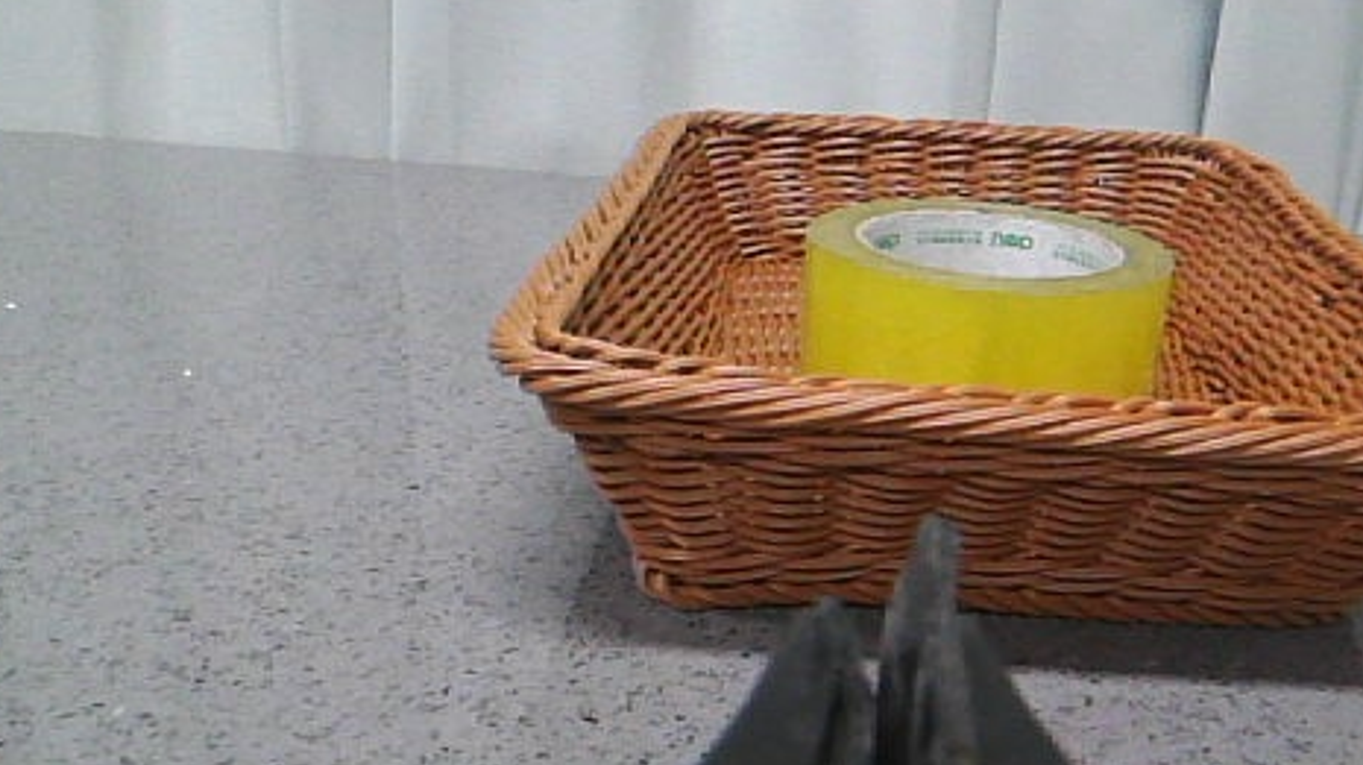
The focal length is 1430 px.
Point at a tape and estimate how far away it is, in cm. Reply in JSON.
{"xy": [924, 291], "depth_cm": 38.8}
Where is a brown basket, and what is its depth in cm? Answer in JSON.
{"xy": [1335, 417], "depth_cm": 30.4}
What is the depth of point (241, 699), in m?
0.292
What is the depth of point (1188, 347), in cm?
51.9
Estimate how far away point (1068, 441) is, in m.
0.294
